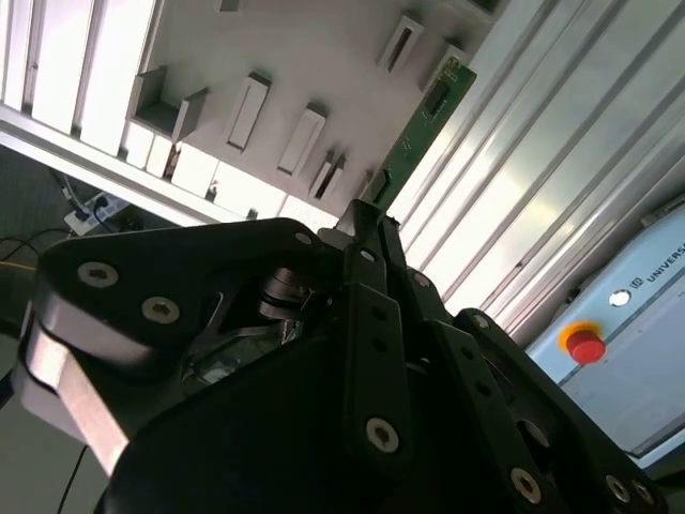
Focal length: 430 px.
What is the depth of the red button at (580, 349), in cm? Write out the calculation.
True size ≈ 2.8 cm
Opposite edges: (570, 355), (601, 339)
Size in pixels = √((601 − 570)² + (355 − 339)²) = 35 px
Depth = focal length × true size ÷ size in pixels = 430 × 2.8 ÷ 35 = 34.4 cm
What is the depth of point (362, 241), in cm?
13.1
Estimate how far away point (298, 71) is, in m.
0.307
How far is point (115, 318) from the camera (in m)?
0.066
